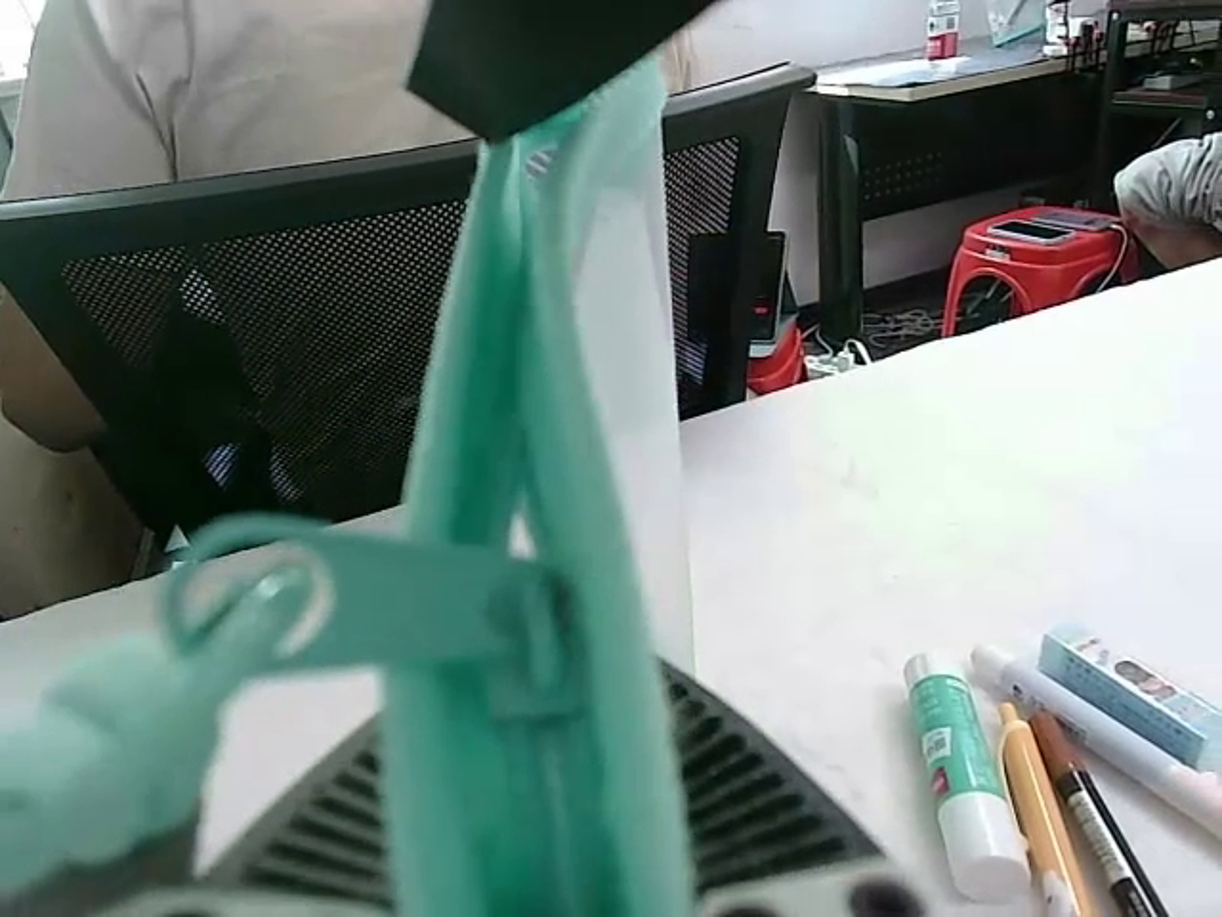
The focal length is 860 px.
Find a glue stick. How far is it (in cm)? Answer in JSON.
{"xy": [986, 851], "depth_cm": 23.5}
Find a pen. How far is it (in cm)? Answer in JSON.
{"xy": [1135, 887], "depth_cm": 22.6}
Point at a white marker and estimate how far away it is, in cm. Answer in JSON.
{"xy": [1190, 791], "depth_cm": 25.4}
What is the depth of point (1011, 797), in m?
0.255
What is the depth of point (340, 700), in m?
0.367
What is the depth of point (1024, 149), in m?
2.187
